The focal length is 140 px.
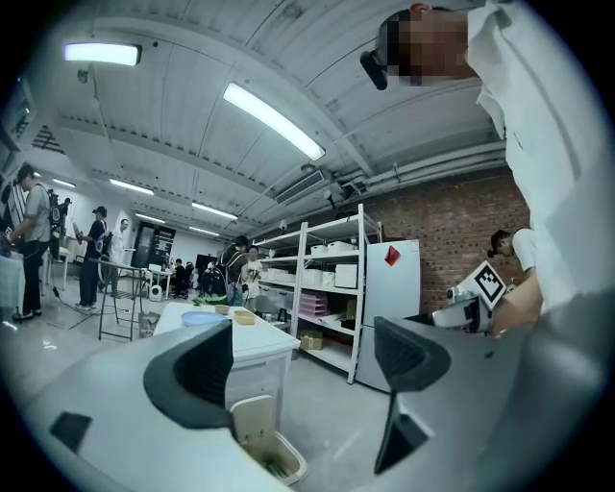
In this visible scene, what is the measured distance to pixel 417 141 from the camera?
4.668 feet

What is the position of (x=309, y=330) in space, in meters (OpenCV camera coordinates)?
(0.068, 1.372, 2.224)

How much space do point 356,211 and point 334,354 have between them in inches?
88.73

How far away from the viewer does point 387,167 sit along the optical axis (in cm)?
204.4

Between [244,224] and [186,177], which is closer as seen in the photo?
[186,177]

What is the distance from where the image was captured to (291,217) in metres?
3.749

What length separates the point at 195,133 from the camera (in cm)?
153.0

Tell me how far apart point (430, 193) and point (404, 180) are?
43.4 cm

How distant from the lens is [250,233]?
18.217ft

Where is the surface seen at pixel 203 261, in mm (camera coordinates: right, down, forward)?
(-3859, 526, 4783)

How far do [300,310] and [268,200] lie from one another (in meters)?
2.756

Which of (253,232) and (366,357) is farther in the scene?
(253,232)

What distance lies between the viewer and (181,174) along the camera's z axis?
2.420m

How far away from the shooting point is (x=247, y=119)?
1455 millimetres

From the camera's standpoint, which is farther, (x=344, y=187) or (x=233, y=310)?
(x=344, y=187)

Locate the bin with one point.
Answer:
(270, 445)

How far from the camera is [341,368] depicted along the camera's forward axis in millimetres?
1331

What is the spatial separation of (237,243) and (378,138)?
2383 millimetres
